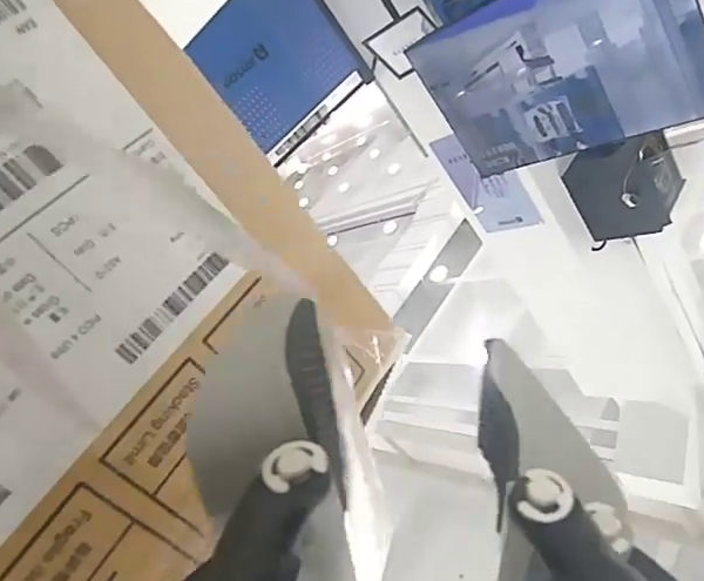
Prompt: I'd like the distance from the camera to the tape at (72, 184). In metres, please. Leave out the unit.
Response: 0.14

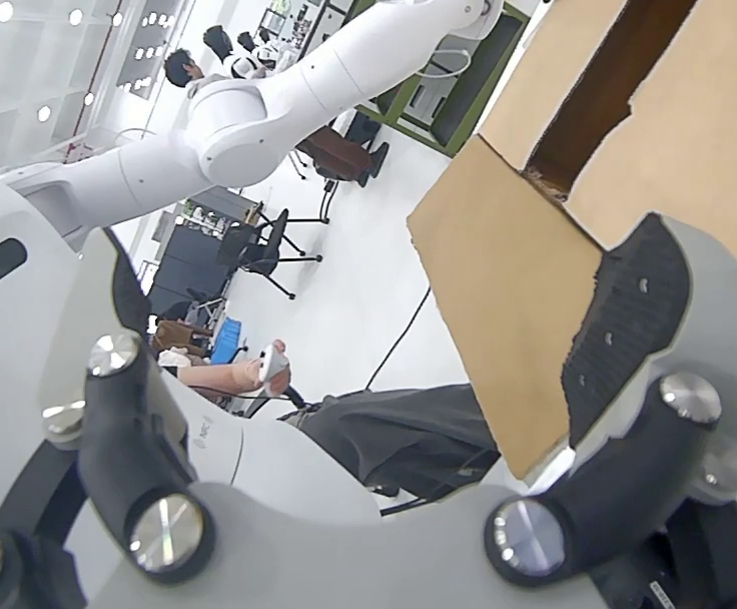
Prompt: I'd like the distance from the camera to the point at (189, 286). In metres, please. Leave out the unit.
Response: 4.56

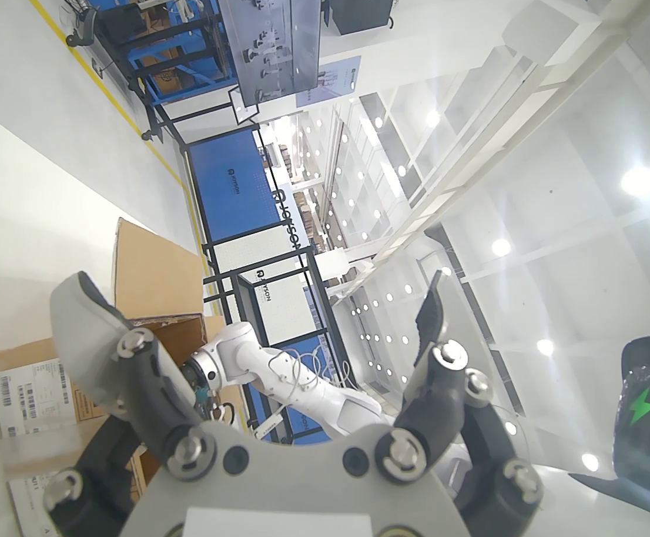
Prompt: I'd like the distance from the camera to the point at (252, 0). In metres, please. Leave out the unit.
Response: 1.95

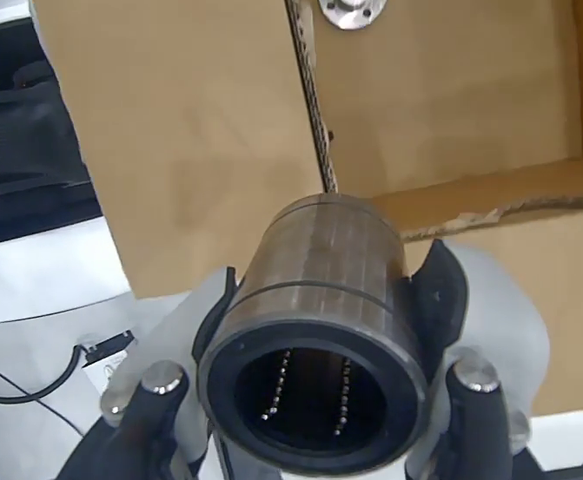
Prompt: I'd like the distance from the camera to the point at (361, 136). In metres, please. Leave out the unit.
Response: 0.37

